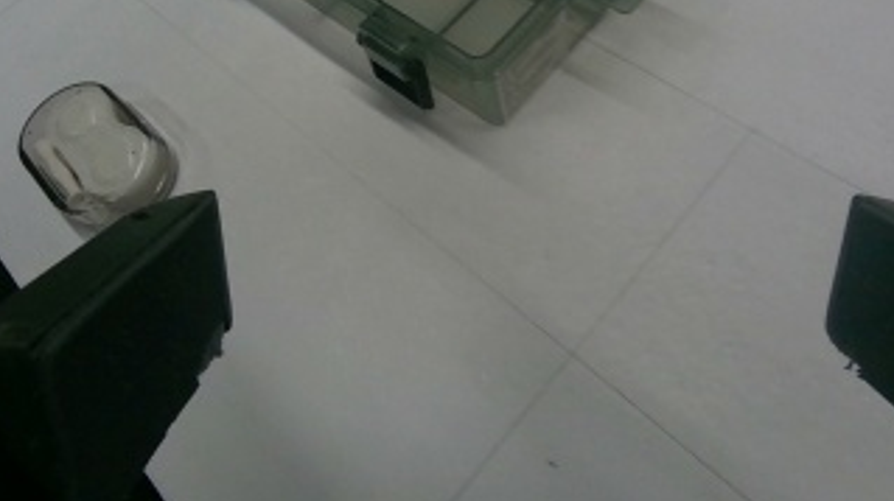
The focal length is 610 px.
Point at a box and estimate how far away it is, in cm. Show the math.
Pixel: (96, 152)
Edge pixels: (53, 200), (139, 115)
Size in the image = √((139 − 53)² + (200 − 115)²) = 121 px
Real size ≈ 4.1 cm
Depth = focal length × real size ÷ size in the image = 610 × 4.1 ÷ 121 = 20.7 cm
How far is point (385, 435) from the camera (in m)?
0.172
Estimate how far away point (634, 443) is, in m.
0.160
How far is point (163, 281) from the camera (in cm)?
7.3
